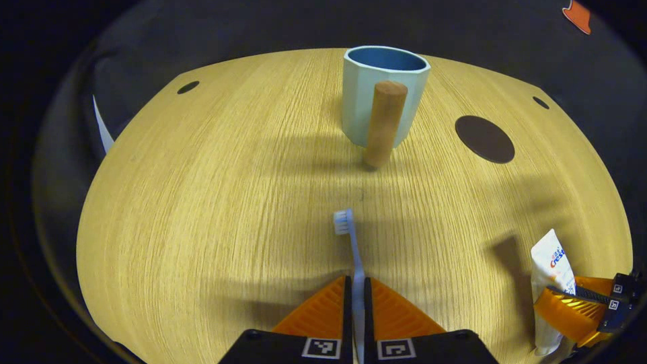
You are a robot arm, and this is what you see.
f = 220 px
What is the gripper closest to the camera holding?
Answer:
A toothbrush
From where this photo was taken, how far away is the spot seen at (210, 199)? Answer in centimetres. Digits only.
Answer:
18.4
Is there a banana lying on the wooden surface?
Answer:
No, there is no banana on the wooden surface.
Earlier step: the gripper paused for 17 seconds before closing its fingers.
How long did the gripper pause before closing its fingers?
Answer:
The gripper paused for 17 seconds.
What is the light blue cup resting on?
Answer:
A light wooden tabletop
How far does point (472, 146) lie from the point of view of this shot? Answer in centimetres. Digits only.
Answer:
20.0
